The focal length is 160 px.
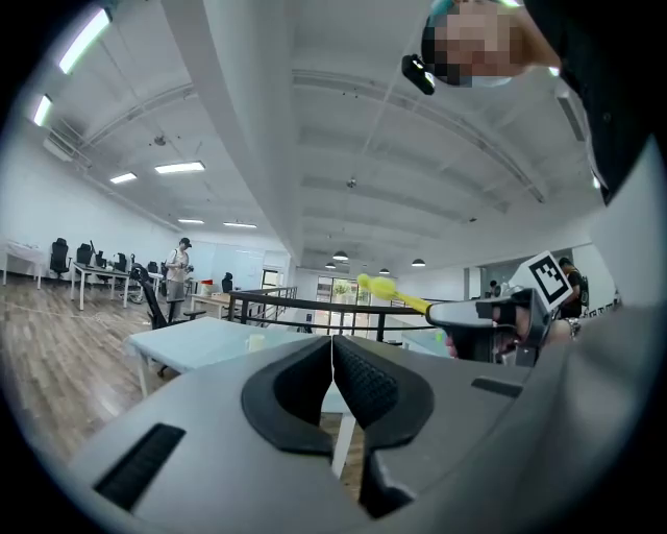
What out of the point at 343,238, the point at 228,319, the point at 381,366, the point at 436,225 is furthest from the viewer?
the point at 343,238

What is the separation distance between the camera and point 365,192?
3.67m

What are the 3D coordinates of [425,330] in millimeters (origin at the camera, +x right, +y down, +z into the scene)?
(1114, 804, 1579)

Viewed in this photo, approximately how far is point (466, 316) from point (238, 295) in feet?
5.36

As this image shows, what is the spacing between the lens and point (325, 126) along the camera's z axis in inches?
80.60

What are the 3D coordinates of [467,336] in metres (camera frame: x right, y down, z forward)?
(0.178, 0.098, 0.154)

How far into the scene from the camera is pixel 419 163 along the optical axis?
2528 millimetres

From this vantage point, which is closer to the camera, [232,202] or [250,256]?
[232,202]

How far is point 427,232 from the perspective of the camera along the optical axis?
509.6 cm

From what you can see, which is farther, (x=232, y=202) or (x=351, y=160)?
(x=232, y=202)

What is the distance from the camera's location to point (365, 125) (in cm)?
194.8

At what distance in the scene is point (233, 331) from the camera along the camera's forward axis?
990 mm

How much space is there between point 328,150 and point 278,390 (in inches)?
126.82

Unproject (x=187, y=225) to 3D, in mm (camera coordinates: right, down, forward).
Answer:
(-5263, -1308, 4509)

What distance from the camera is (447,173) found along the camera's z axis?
2.58 meters

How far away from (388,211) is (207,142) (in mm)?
4624

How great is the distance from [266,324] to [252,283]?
2802 mm

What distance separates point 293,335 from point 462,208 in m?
5.14

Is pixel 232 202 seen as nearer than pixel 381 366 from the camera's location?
No

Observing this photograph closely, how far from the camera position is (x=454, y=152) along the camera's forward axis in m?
2.00

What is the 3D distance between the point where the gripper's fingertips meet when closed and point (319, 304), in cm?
144.0

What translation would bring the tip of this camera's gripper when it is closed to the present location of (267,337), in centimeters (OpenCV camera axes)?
(-45.7, 49.2, 90.3)

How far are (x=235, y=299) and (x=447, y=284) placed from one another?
645.7 centimetres

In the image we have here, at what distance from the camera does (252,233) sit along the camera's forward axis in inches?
209.45

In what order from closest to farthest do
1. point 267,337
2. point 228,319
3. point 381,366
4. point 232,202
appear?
1. point 381,366
2. point 267,337
3. point 228,319
4. point 232,202

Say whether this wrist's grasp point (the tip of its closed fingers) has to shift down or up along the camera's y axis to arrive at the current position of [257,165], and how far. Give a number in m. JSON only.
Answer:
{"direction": "up", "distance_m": 0.950}

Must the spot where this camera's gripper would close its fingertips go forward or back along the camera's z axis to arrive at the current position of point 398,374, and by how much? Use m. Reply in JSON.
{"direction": "back", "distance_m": 0.053}
